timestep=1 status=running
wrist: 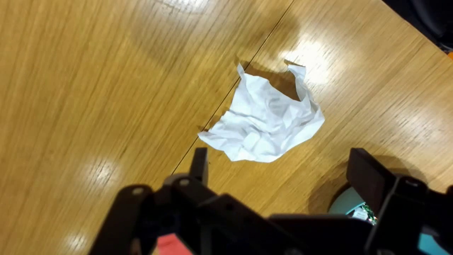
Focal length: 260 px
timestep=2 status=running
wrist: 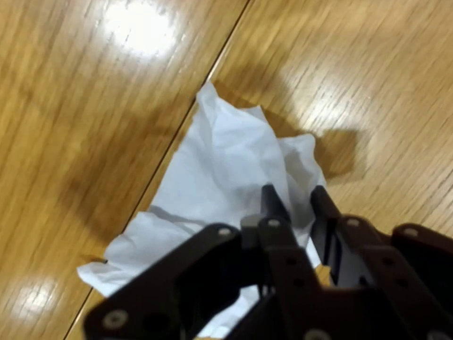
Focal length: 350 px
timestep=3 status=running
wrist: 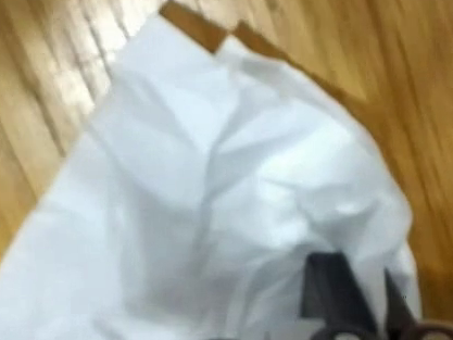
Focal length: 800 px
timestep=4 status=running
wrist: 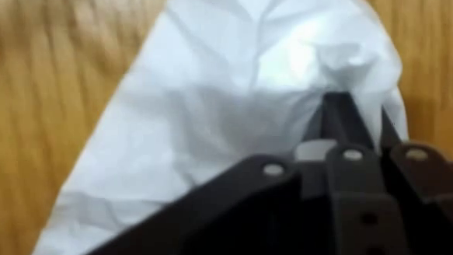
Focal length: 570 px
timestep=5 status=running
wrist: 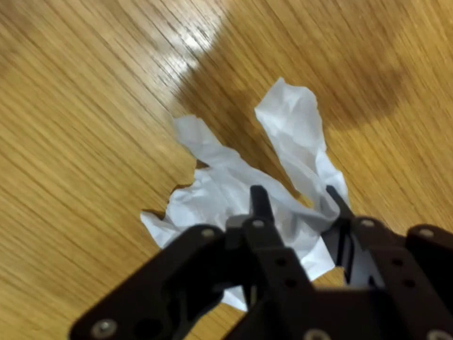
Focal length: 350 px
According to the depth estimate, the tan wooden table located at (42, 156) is 0.249 m from the camera.
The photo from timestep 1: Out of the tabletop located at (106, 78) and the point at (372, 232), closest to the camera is the point at (372, 232).
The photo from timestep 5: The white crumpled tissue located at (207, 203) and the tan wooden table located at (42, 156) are 0.123 m apart.
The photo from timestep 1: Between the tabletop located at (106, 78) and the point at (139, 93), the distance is 0.048 m.
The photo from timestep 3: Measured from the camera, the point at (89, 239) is 0.167 m away.
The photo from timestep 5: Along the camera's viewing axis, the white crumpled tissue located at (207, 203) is 0.255 m out.
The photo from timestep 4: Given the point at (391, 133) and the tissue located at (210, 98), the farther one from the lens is the tissue located at (210, 98).
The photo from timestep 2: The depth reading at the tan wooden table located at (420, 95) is 0.189 m.
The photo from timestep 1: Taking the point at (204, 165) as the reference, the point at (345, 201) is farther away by 0.233 m.
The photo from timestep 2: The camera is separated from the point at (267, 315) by 0.086 m.
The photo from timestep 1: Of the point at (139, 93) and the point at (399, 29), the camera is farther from the point at (139, 93).
